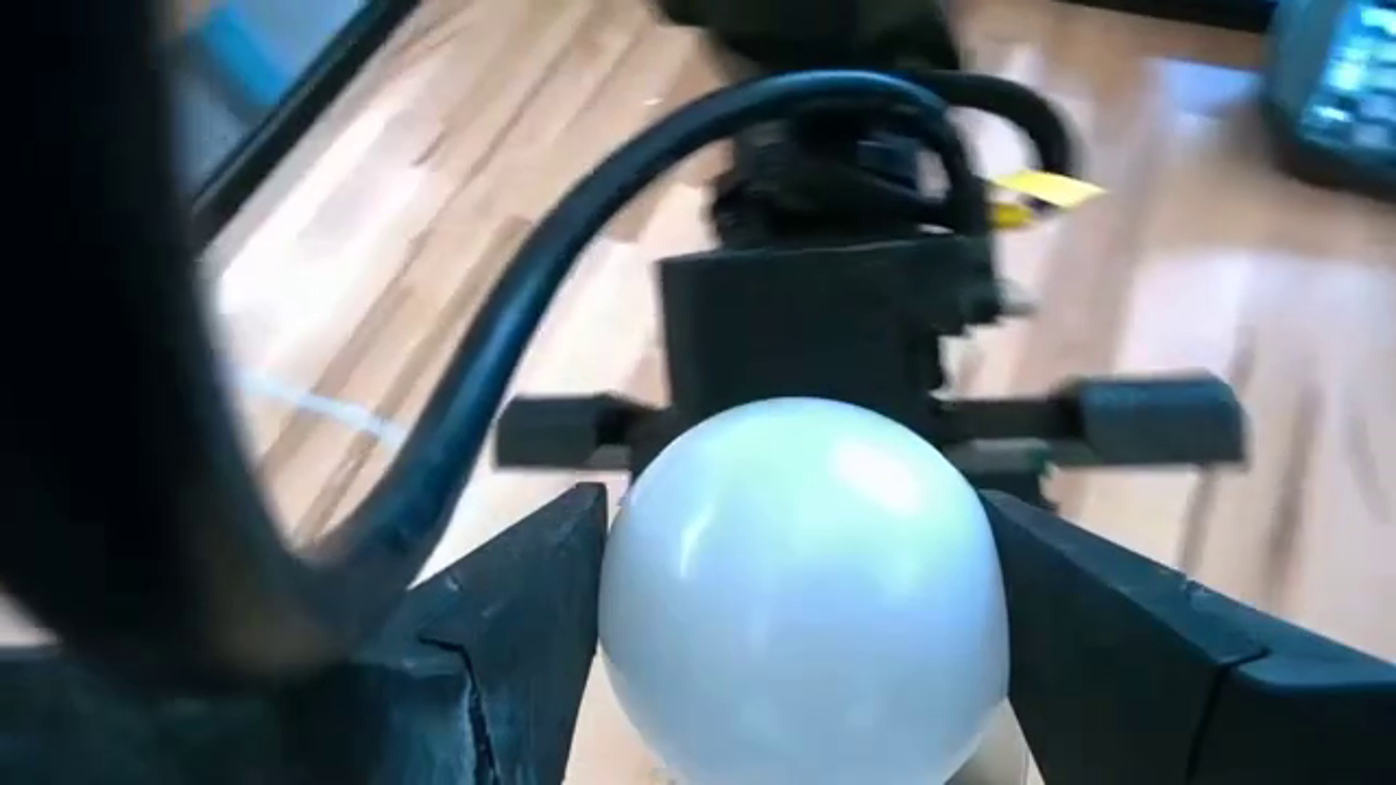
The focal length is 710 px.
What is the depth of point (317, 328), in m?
0.400
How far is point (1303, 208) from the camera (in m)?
0.347
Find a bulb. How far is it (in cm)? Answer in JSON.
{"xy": [808, 618], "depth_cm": 8.3}
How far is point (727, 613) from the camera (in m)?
0.084
